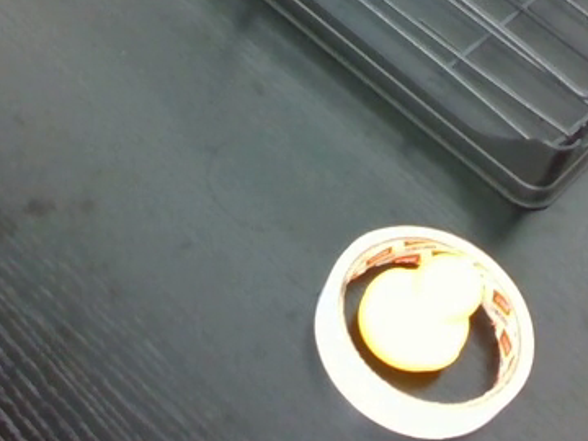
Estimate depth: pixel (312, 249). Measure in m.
0.448 m.
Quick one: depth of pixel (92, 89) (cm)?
46.9 cm.
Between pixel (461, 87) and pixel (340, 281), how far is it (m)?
0.142 m.
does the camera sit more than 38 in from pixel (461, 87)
No.
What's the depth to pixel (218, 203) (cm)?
45.0 cm.
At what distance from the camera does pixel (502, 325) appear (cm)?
44.1 cm.
